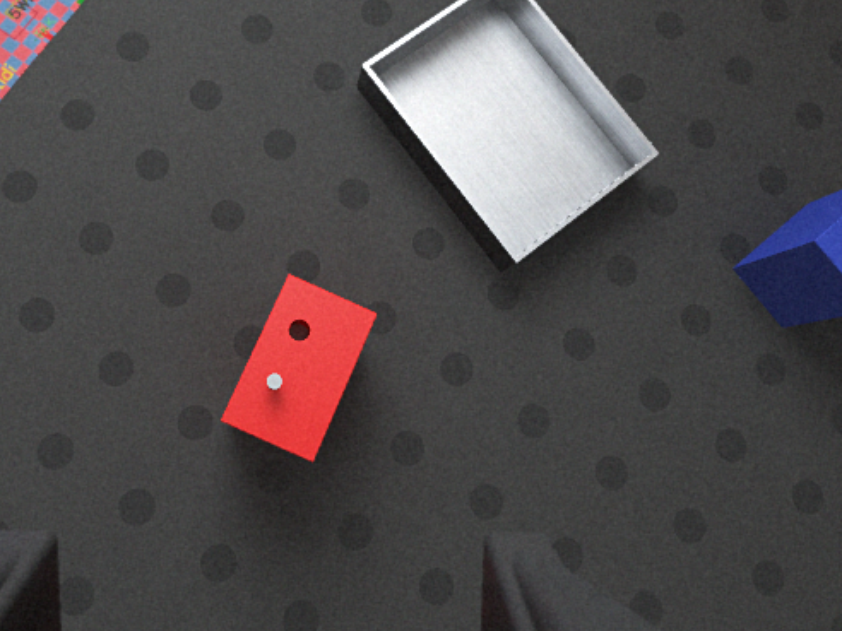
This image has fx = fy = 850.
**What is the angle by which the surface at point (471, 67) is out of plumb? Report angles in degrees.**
90

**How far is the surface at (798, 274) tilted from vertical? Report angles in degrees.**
0

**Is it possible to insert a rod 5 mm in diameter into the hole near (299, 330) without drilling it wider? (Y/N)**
Y

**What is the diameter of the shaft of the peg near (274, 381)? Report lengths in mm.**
7

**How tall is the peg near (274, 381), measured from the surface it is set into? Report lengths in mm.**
13

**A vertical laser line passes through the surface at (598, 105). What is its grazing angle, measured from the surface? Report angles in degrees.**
0

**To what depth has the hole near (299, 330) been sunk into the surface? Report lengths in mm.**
19

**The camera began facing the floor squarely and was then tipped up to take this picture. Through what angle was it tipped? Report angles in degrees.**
13

